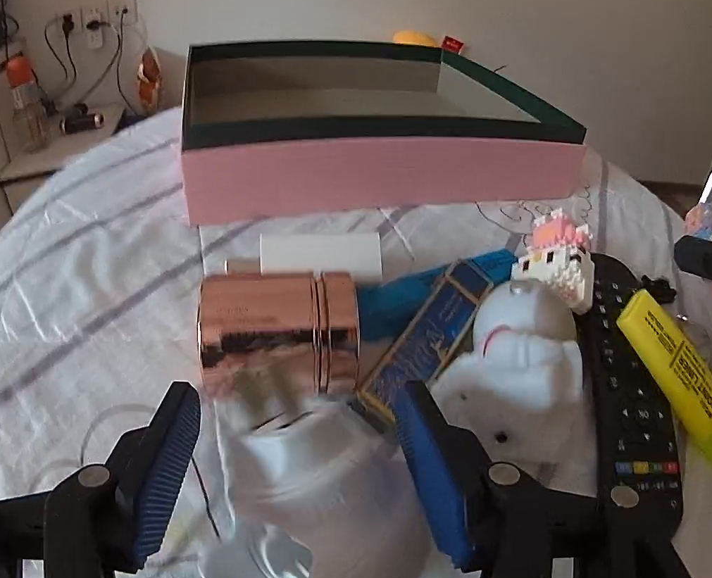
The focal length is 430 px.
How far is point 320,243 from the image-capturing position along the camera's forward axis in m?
0.17

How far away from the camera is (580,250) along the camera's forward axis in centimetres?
18.1

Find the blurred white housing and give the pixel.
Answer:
(331,510)

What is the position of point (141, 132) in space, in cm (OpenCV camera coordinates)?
(-17.7, -13.4, 31.7)

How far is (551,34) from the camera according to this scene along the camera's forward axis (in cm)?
137.7

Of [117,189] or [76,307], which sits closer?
[76,307]

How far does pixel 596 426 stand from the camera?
0.15 m

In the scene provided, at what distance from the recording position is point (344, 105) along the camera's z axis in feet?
1.26

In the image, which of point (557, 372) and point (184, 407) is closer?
point (184, 407)

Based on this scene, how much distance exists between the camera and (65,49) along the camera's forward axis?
910 mm

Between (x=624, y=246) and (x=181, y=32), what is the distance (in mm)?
1255

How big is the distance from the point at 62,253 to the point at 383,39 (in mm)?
1338

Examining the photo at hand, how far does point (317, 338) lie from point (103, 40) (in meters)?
1.30

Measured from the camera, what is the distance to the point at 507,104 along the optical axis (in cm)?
35.2

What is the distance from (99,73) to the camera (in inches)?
39.55

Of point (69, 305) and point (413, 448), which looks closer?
point (413, 448)

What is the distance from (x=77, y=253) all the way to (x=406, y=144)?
0.19m

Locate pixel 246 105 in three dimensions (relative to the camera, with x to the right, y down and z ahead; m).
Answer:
(-0.096, -0.168, 0.362)
